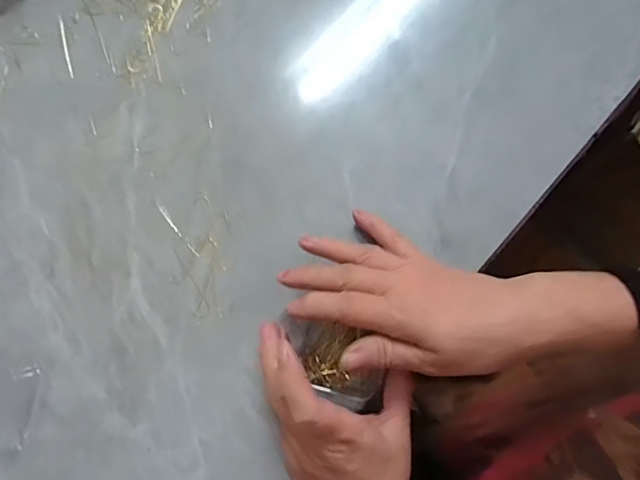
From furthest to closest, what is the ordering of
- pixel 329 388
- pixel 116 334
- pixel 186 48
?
pixel 186 48, pixel 116 334, pixel 329 388

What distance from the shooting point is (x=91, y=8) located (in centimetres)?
44.4

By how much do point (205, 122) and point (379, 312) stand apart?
0.719ft

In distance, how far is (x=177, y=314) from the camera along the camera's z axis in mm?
378

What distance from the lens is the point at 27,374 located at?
0.38 m

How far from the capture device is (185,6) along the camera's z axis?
43.5 cm

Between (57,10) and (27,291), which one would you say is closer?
(27,291)

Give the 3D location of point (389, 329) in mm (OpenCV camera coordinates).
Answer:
(43, 55, 296)

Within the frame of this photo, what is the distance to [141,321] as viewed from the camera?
0.38 m

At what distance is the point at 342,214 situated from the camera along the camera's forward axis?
380mm

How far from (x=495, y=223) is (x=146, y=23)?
13.32 inches

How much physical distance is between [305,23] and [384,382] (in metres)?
0.30

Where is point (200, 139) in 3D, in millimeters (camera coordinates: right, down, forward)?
(-95, -81, 405)

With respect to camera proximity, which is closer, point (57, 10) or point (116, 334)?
point (116, 334)

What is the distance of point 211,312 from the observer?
0.38 metres

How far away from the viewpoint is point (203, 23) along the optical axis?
0.43m

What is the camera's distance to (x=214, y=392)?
365 mm

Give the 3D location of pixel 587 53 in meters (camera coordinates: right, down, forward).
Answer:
(0.225, -0.157, 0.393)

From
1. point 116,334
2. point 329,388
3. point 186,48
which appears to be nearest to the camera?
point 329,388

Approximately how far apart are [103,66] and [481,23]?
31.8 centimetres

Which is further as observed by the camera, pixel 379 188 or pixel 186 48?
pixel 186 48

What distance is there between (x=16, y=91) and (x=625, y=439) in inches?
19.96

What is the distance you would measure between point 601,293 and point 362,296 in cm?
15.6
